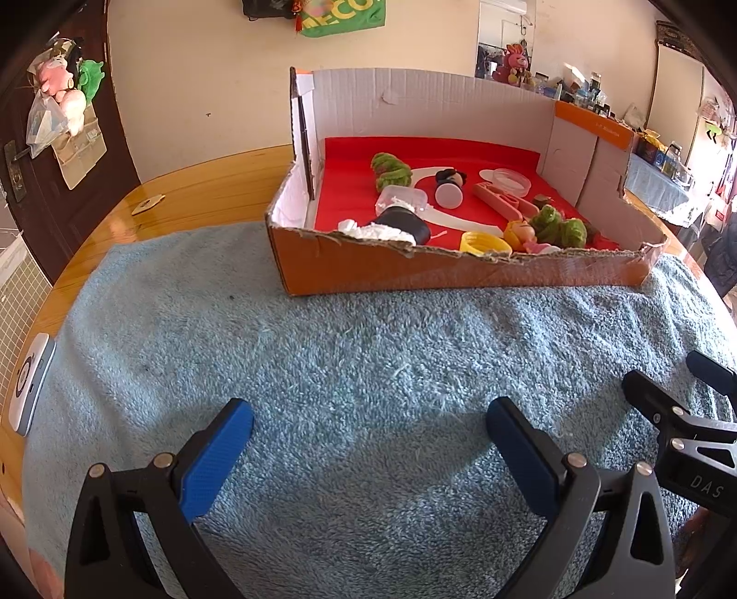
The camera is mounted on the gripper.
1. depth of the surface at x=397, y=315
13.9 centimeters.
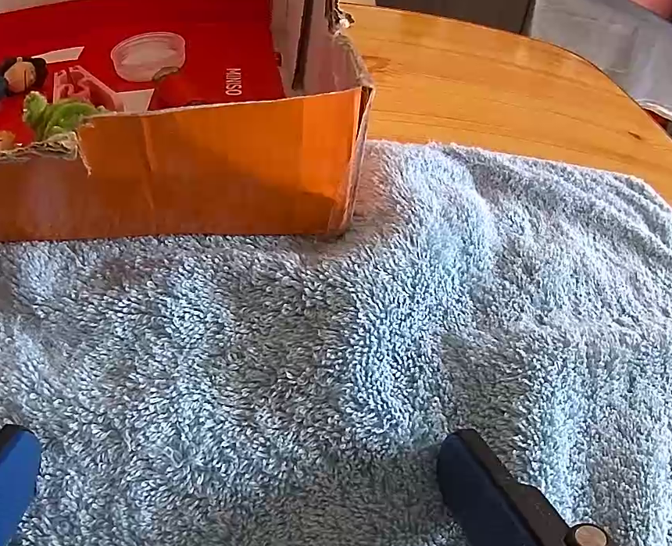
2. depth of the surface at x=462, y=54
33.2 centimeters.
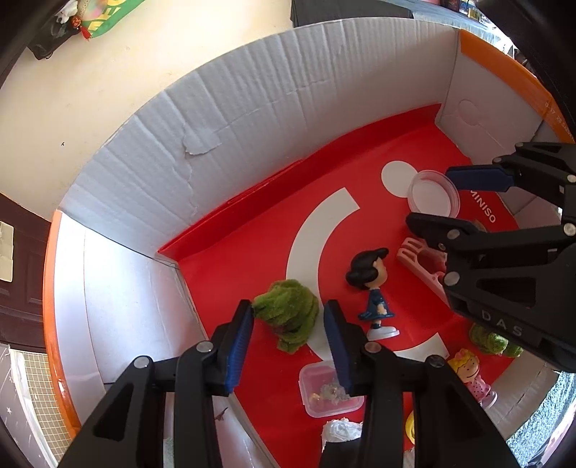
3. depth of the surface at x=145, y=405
4.5 centimeters.
